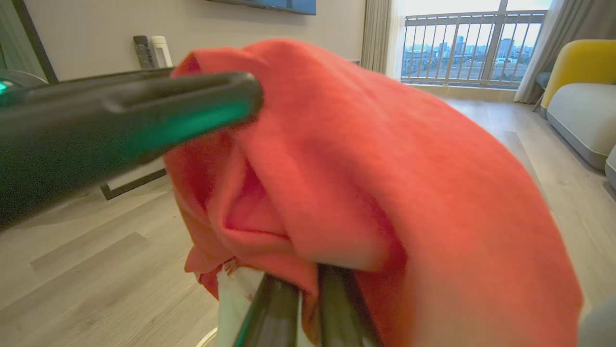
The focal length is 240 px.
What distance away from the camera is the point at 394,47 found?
323.6 cm

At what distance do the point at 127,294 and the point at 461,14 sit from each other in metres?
4.16

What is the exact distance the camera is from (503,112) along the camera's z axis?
2411 mm

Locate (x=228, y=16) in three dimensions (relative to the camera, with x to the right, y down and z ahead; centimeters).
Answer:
(-50.9, -101.9, 154.1)

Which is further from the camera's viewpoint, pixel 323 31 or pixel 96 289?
pixel 323 31

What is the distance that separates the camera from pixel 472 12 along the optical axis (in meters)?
2.92

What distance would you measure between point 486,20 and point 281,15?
106.38 inches

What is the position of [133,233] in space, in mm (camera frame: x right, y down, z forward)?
(-711, 242, 971)

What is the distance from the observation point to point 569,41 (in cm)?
243.3

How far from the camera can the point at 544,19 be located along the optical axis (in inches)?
101.75

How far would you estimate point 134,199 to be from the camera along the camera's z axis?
1.21 m

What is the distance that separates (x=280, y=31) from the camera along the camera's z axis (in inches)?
76.42

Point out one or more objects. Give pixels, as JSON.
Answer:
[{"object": "cloth", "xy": [365, 193]}]

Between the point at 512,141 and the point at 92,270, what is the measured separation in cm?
245.7

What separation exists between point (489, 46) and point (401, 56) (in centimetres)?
107.7

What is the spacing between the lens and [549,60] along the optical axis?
259.2 centimetres

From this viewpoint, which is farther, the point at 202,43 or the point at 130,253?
the point at 202,43

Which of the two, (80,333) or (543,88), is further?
(543,88)
